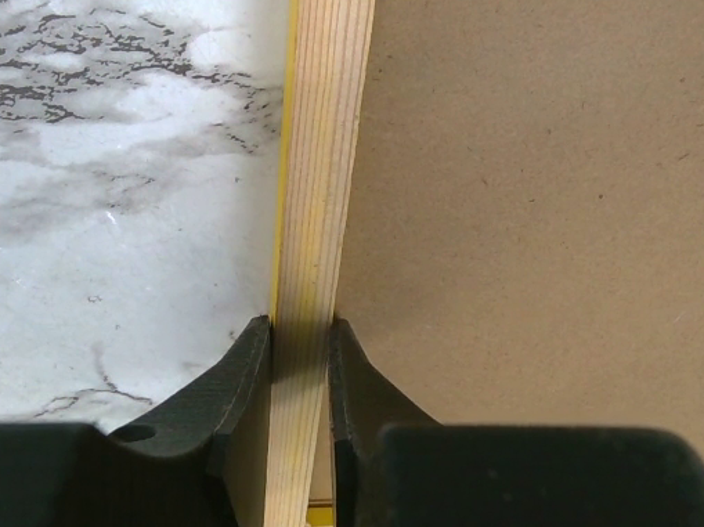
Question: Where along the depth axis is the spot at (238,90), counting from the camera (m)?
Answer: 0.125 meters

Question: whats closer to the camera the spot at (80,417) or the spot at (39,198)
Answer: the spot at (39,198)

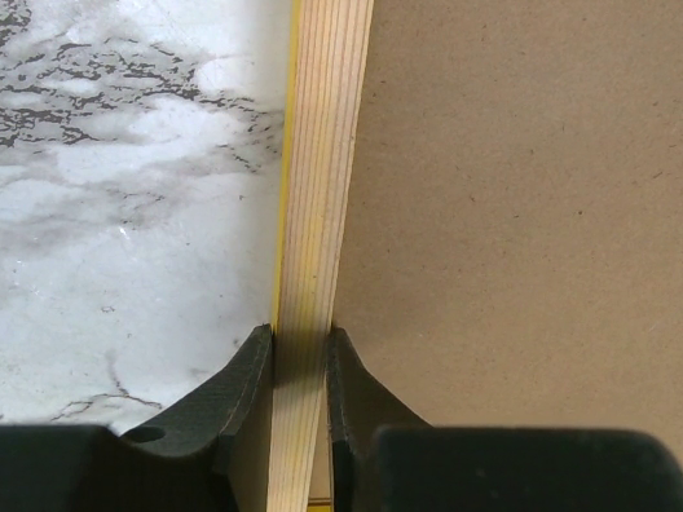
Question: Where along the depth axis is the spot at (255,254), counting from the camera (m)?
Answer: 0.146 meters

Question: whats closer to the camera the spot at (415,286) or the spot at (250,507)
Answer: the spot at (250,507)

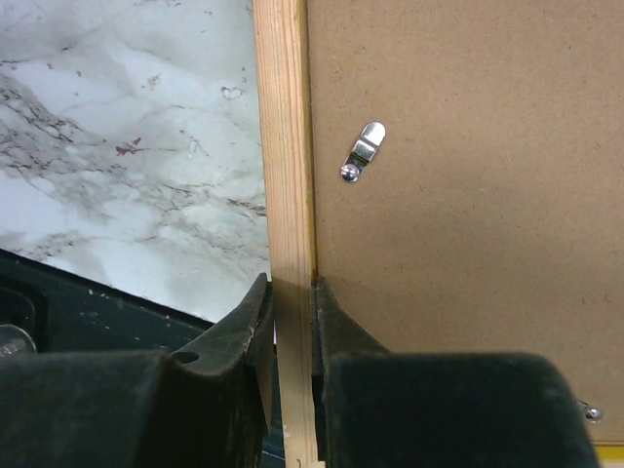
Question: Where along the depth axis is the spot at (209,73), counting from the camera (m)?
Answer: 0.169 meters

Question: whats closer to the camera the spot at (157,172) or the spot at (290,454)
Answer: the spot at (290,454)

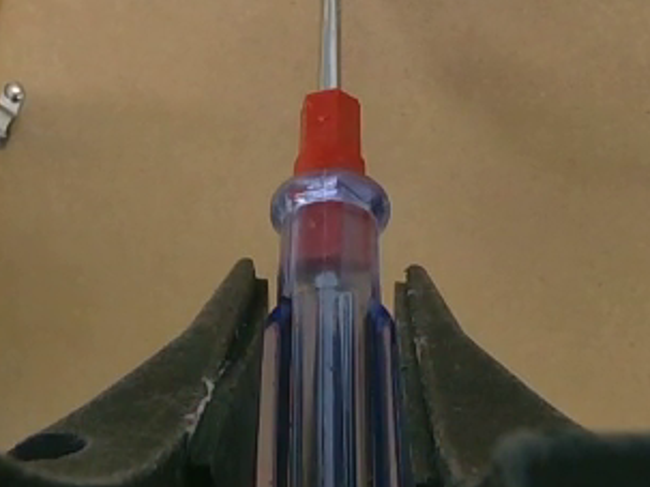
Question: Where along the depth axis is the spot at (646,170), counting from the camera (m)?
Answer: 0.191 meters

Question: whats closer to the camera the spot at (279,228) or the spot at (545,28)
Answer: the spot at (279,228)

